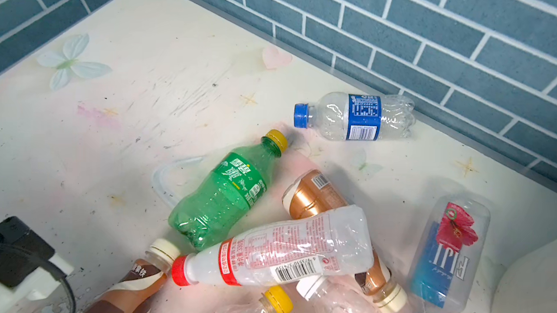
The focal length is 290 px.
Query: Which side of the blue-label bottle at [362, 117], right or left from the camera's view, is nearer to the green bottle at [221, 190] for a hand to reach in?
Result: left
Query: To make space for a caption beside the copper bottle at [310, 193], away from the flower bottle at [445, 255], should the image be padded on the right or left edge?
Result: left
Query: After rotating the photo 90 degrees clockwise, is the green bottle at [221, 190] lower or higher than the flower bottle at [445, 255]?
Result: higher
